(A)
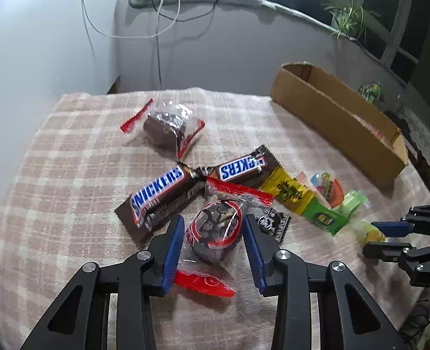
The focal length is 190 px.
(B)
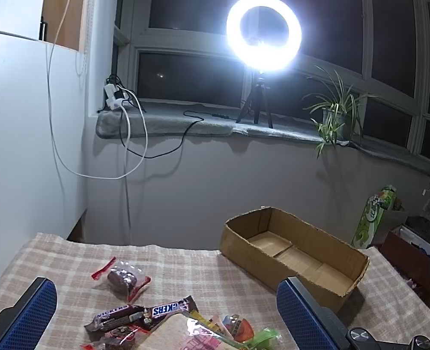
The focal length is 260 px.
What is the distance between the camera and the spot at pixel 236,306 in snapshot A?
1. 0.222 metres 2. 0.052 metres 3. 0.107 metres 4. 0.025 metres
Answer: 3.
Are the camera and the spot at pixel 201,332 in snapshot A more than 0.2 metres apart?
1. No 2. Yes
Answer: 1.
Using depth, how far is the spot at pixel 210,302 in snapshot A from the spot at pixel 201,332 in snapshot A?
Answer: 0.024 metres
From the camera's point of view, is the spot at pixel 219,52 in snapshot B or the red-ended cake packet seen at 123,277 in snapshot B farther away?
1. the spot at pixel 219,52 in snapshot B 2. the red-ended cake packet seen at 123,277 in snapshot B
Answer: 1.
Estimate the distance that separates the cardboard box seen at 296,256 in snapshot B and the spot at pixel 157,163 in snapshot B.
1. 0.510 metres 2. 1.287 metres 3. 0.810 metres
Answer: 1.
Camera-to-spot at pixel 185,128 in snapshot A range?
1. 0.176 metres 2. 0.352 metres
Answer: 1.
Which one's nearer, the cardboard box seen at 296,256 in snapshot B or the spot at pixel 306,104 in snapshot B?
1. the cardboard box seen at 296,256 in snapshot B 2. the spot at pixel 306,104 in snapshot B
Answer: 1.
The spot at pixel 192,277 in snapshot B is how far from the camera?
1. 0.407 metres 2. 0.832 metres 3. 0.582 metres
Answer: 1.
